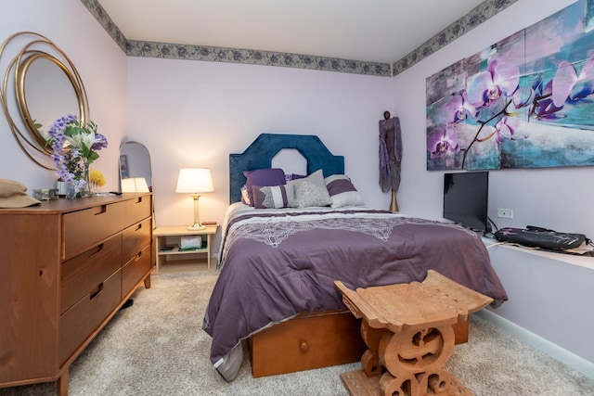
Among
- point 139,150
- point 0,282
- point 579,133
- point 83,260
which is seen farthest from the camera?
point 139,150

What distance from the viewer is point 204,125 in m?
3.39

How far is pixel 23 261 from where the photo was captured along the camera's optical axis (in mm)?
1130

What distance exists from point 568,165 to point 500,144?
555mm

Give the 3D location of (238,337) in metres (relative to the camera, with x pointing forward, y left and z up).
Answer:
(1.31, 0.27, -0.65)

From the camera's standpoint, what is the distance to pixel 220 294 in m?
1.38

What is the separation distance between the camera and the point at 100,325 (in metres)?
1.58

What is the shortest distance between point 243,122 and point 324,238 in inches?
94.0

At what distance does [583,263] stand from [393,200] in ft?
7.56

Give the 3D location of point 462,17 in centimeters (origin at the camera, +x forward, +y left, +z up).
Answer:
(278, -163, 179)

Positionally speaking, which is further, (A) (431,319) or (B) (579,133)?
(B) (579,133)

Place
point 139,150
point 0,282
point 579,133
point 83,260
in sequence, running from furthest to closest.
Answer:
point 139,150 > point 579,133 > point 83,260 > point 0,282

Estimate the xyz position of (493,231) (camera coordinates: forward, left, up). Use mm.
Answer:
(2436, -1699, -289)

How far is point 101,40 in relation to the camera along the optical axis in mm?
2582

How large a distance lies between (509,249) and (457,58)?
2.04 meters

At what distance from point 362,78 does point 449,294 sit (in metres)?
3.22

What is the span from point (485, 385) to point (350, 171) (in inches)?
110

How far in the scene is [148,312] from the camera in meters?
2.12

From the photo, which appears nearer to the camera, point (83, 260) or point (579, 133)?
point (83, 260)

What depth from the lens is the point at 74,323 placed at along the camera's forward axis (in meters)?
1.31

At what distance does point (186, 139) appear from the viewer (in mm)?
3359

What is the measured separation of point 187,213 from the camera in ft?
11.2

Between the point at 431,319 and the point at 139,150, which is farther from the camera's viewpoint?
the point at 139,150
